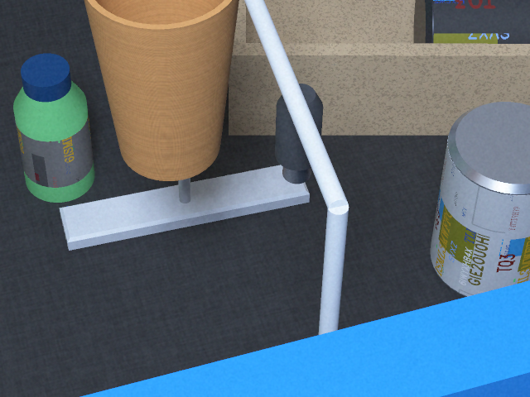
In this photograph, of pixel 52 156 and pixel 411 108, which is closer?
pixel 52 156

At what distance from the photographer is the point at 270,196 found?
36.73 inches

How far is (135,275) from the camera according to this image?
2.966ft

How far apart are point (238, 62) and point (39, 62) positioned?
0.428ft

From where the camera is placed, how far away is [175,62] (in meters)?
0.627

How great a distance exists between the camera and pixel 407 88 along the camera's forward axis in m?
0.953

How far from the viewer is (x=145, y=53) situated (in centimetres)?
62.2

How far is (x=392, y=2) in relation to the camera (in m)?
1.073

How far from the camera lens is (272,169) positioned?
0.949 meters

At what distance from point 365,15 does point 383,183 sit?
0.164 metres

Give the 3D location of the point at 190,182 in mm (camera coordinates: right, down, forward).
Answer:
(-48, -10, 916)

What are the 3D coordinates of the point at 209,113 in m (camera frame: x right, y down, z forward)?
(-0.026, -0.040, 0.669)

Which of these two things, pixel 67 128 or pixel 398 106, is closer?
pixel 67 128

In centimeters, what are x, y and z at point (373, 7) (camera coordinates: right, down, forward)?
(8.1, -14.3, 106.9)

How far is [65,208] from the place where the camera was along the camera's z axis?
924 millimetres

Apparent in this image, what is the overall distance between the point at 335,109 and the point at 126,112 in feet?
1.066

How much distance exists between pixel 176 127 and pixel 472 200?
23.2 cm

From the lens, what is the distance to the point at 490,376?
0.269 meters

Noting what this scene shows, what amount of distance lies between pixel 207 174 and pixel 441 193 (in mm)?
176

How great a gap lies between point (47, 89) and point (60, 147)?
0.045 metres

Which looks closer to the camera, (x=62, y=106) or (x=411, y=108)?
(x=62, y=106)
